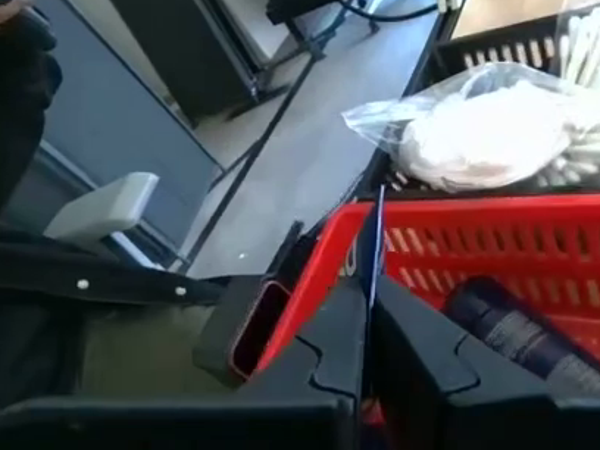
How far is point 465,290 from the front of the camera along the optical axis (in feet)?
0.59

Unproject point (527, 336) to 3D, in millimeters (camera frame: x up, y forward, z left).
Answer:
(-36, 150, -73)

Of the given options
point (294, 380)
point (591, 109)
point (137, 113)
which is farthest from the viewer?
point (137, 113)

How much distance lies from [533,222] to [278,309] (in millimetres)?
112

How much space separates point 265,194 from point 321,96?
613 mm

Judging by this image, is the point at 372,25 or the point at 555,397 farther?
the point at 372,25

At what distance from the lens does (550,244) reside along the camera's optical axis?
0.518 feet

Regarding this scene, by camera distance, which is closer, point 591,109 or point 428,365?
point 428,365

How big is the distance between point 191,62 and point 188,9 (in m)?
0.29

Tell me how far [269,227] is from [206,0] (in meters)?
1.38

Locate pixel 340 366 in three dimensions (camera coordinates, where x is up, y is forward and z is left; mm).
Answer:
(-19, 65, -6)

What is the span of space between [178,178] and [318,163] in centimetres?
69.8

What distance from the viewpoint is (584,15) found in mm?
193

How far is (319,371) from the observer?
6.4 centimetres

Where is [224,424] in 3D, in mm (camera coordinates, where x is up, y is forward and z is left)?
(-14, 34, 5)

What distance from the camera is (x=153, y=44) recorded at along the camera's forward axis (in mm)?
2590

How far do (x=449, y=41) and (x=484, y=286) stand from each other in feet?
0.47

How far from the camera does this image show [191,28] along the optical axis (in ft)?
8.20

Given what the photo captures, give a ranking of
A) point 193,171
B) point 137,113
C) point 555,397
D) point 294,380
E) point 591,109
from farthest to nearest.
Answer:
point 193,171 → point 137,113 → point 591,109 → point 294,380 → point 555,397

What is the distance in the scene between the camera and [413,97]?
0.20 meters

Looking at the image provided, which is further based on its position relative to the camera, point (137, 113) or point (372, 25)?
point (372, 25)

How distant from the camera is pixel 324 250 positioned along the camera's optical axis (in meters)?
0.20

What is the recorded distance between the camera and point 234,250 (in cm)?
190.5
